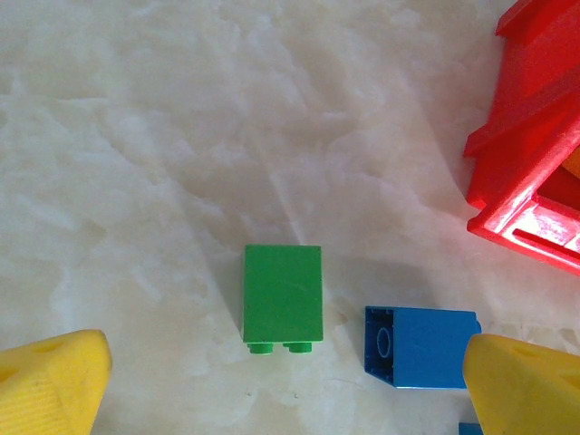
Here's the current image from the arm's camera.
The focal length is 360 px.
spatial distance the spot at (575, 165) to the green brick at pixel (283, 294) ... 19.1 centimeters
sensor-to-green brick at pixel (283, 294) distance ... 14.1 centimeters
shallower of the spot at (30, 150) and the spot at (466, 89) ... The spot at (30, 150)
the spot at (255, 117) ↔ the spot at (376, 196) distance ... 7.7 centimeters
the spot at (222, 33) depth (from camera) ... 19.7 centimeters
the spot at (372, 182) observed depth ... 19.3 centimeters
